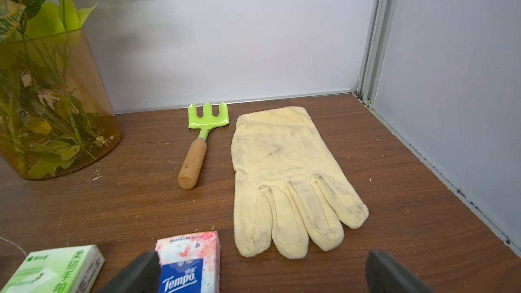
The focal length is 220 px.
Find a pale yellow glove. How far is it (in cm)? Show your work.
Position in the image: (287, 178)
Edge pixels: (235, 184), (348, 180)
Span in the image = sqrt((348 - 235)**2 + (184 - 180)**2) = 113 px
Physical span ~ 13.8 cm
Depth = focal length * physical span / span in the image = 220 * 13.8 / 113 = 26.9 cm
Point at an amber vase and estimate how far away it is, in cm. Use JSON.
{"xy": [23, 103], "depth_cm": 28.2}
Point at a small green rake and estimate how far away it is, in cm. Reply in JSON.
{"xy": [201, 141], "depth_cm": 34.8}
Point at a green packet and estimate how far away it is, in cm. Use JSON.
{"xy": [48, 286], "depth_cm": 17.9}
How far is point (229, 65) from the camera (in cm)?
48.1
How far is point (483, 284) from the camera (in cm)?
18.1
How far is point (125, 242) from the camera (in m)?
0.239
